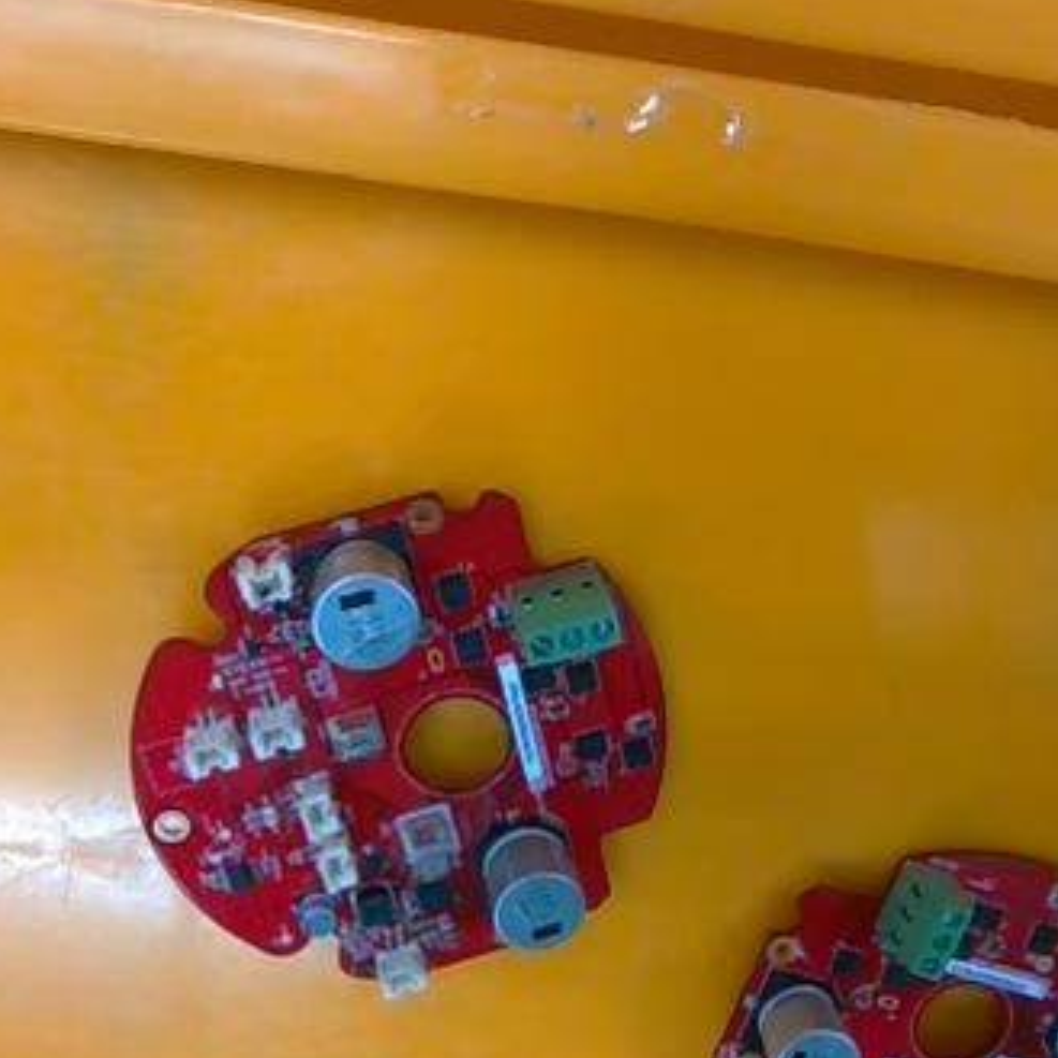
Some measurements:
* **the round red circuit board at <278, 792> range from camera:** 21.5 cm
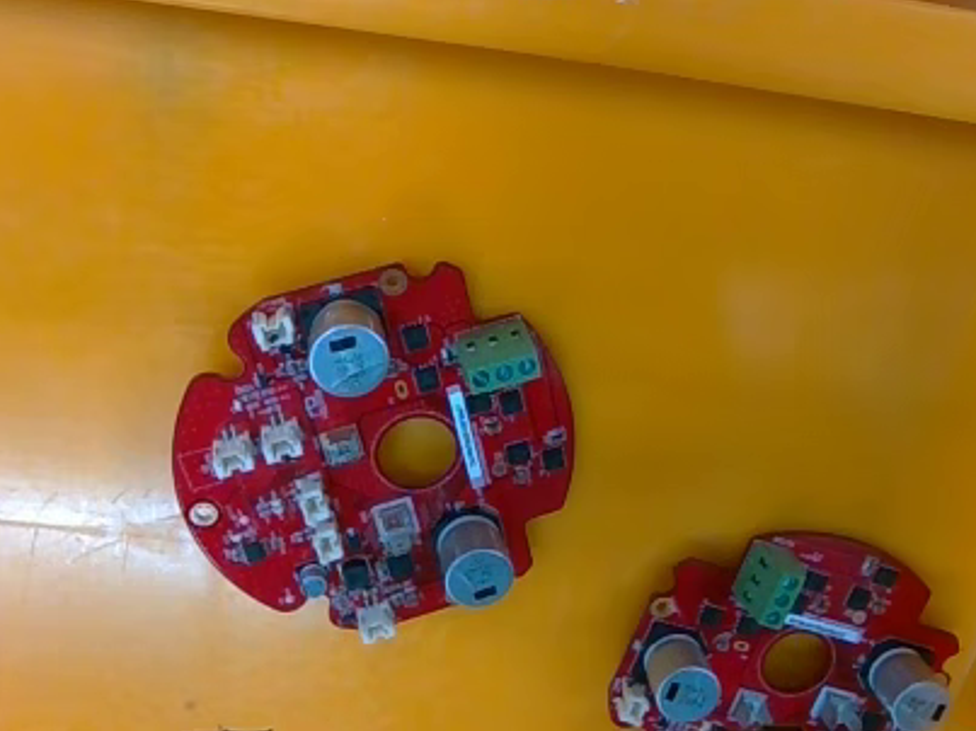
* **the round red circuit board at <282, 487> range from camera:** 21.5 cm
